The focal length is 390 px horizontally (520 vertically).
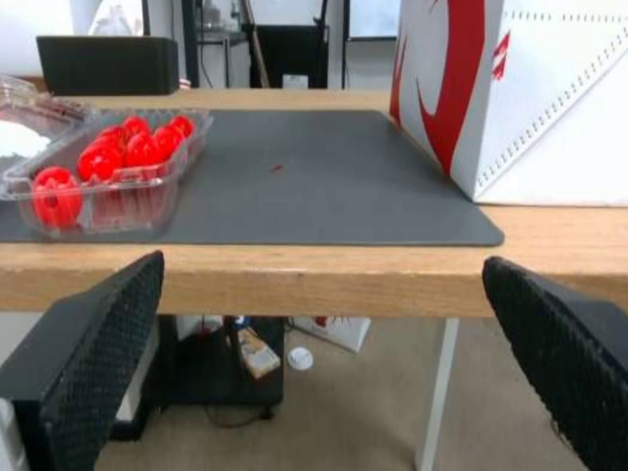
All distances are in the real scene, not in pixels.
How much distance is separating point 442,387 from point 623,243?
2.681ft

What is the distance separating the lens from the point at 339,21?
260.5 cm

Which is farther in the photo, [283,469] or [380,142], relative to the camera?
[283,469]

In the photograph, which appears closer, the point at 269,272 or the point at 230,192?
the point at 269,272

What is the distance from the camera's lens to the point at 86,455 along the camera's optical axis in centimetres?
7.4

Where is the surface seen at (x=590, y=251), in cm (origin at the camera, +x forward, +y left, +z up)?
(22.7, -15.5, -0.7)

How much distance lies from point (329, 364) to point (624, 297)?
123.7 centimetres

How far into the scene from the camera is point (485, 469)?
1098 millimetres

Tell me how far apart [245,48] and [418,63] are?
7.468ft

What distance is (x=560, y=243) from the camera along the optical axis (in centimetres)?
23.4

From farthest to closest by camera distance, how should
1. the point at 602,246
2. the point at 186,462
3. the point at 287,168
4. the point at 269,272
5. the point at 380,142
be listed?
1. the point at 186,462
2. the point at 380,142
3. the point at 287,168
4. the point at 602,246
5. the point at 269,272

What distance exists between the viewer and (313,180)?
323mm

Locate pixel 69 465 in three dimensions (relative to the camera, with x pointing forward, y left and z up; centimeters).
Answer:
(6.9, 4.6, -3.2)

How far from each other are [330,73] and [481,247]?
8.583 feet

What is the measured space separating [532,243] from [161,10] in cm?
105.7

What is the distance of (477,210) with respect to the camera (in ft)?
0.90

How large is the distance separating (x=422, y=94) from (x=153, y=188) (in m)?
0.27

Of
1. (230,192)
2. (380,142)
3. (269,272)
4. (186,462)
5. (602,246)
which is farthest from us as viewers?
(186,462)

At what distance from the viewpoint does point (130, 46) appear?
683mm

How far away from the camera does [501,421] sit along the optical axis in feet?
4.08

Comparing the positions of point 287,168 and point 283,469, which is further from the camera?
point 283,469

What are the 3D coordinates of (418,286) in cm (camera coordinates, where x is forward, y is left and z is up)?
(20.5, -5.4, -2.0)

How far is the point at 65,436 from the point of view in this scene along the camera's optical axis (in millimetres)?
67
